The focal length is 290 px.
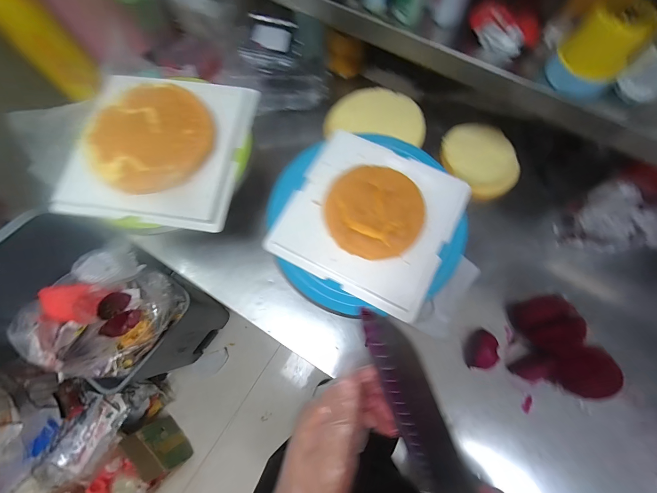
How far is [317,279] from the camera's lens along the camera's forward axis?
0.416m

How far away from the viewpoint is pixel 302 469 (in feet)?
0.686

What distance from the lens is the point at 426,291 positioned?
0.407 metres

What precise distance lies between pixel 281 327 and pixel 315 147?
32.9cm

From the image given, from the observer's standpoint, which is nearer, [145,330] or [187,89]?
[187,89]

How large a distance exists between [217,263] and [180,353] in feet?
2.413

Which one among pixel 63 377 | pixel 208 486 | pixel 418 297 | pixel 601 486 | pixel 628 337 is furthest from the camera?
pixel 208 486

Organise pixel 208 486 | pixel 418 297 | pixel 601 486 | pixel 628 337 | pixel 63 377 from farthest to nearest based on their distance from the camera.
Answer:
1. pixel 208 486
2. pixel 63 377
3. pixel 628 337
4. pixel 601 486
5. pixel 418 297

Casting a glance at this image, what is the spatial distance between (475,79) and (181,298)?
3.069 feet

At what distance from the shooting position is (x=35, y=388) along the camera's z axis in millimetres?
771

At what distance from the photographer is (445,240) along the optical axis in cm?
42.8

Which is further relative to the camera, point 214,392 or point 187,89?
point 214,392

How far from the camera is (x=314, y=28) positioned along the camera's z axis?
23.61 inches

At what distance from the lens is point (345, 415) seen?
0.219m

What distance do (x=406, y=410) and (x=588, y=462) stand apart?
1.601 ft

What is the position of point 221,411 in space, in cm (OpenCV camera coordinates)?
(-45.3, 70.0, 123.1)

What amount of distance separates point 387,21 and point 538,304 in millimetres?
542

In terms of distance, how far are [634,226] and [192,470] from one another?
1544 millimetres

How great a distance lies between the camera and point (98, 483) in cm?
97.4

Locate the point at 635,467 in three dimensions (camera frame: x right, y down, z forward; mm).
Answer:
(482, 348, 456)

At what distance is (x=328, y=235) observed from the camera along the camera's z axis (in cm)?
41.2

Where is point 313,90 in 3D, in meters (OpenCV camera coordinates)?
(-0.033, -0.343, 0.636)

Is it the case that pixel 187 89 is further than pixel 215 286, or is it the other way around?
pixel 215 286
